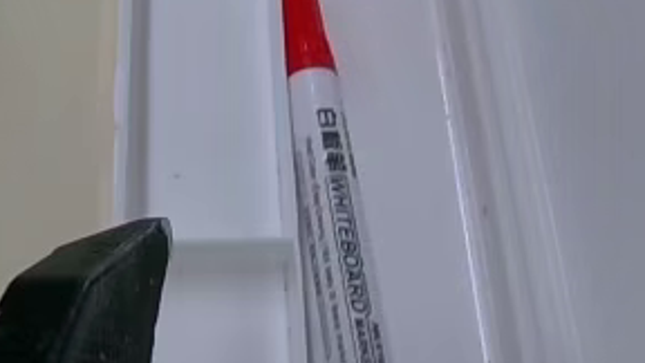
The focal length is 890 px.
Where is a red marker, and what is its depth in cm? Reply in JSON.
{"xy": [343, 299], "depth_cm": 18.8}
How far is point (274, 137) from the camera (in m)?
0.214
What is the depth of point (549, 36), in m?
0.212
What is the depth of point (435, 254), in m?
0.207
